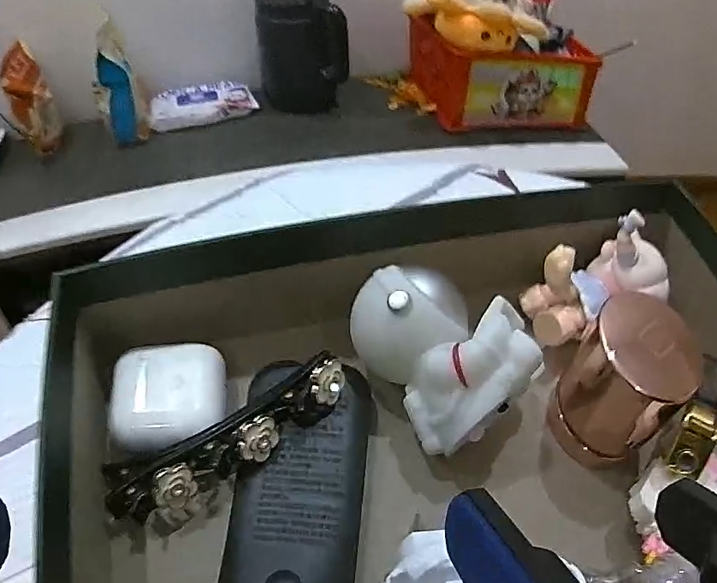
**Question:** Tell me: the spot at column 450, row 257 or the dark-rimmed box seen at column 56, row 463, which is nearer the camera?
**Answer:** the dark-rimmed box seen at column 56, row 463

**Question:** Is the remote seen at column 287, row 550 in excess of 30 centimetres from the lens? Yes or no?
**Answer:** no

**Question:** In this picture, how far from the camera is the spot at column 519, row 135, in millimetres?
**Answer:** 926 millimetres

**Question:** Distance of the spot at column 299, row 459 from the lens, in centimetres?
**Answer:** 16.6 centimetres

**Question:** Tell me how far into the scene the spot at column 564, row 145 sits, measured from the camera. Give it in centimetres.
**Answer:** 92.1 centimetres

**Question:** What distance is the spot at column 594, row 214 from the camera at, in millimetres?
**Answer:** 220 millimetres

